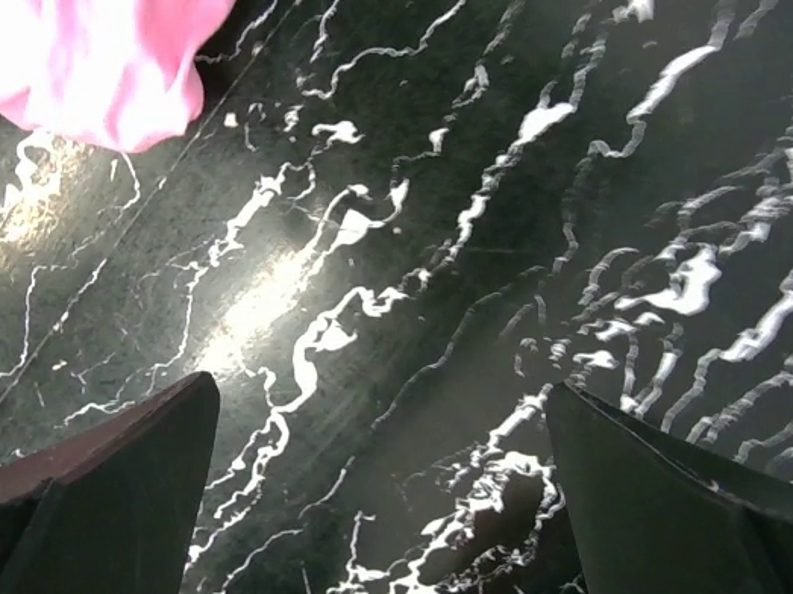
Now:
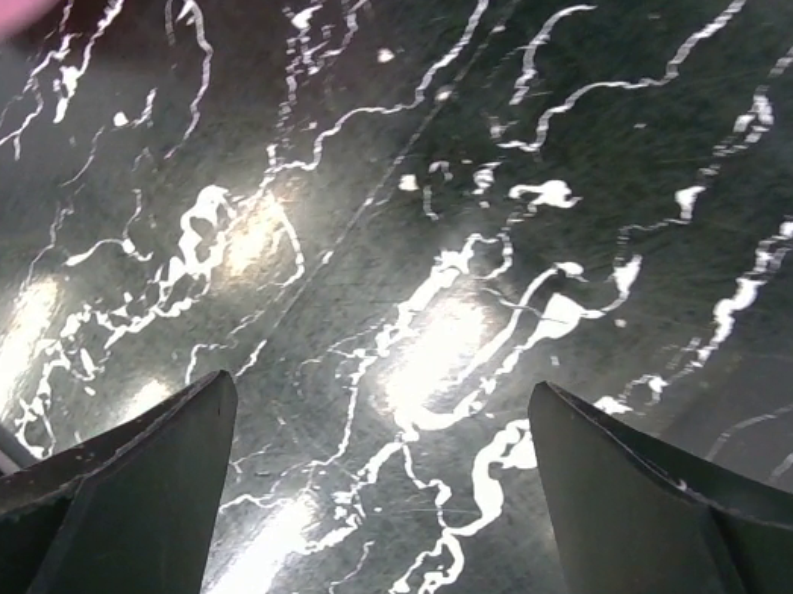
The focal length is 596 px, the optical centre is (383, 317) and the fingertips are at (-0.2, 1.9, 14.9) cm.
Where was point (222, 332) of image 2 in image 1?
[62, 253]
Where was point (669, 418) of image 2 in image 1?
[433, 300]
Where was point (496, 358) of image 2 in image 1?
[307, 262]
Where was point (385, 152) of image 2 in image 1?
[211, 94]
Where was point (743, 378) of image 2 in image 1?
[479, 267]
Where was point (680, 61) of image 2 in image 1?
[427, 37]
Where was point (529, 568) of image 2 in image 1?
[340, 431]
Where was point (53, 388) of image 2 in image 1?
out of view
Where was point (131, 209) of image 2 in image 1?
out of view
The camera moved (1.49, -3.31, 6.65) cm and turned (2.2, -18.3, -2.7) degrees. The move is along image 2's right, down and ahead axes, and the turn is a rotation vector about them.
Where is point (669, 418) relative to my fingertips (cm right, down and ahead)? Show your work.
Same point in image 1: (433, 300)
Lens distortion: small
Without the rotation = (433, 300) rotated by (-2.2, 18.3, 2.7) degrees = (637, 330)
Shift in y = 330 - 418 = -88 px
Pixels from centre = 330 - 317 = 13 px
Depth = (focal length · move down - pixels from centre · move ahead) / shift = (596 · (-3.31) - 13 · 6.65) / (-88) = (-1972.76 - 86.45) / (-88) = -2059.21 / (-88) = 23.4 cm
Right of the camera = (x - centre x) · depth / focal length = (669 - 383) · 23.4 / 596 = 11.2 cm
Down from the camera = (y - centre y) · depth / focal length = (418 - 317) · 23.4 / 596 = 4.0 cm
Offset = (right, down, depth) - fingertips = (11.2, 4.0, 23.4) - (-0.2, 1.9, 14.9) = (11.4, 2.1, 8.5) cm
Between the fingers? no
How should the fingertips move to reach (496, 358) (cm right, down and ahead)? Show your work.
Same point in image 1: (307, 262)
Lens distortion: small
Without the rotation = (307, 262) rotated by (-2.2, 18.3, 2.7) degrees = (501, 286)
Shift in y = 286 - 358 = -72 px
Pixels from centre = 286 - 317 = -31 px
Depth = (focal length · move down - pixels from centre · move ahead) / shift = (596 · (-3.31) - (-31) · 6.65) / (-72) = (-1972.76 - (-206.15)) / (-72) = -1766.61 / (-72) = 24.5 cm
Right of the camera = (x - centre x) · depth / focal length = (496 - 383) · 24.5 / 596 = 4.6 cm
Down from the camera = (y - centre y) · depth / focal length = (358 - 317) · 24.5 / 596 = 1.7 cm
Offset = (right, down, depth) - fingertips = (4.6, 1.7, 24.5) - (-0.2, 1.9, 14.9) = (4.8, -0.2, 9.6) cm
Between the fingers? no
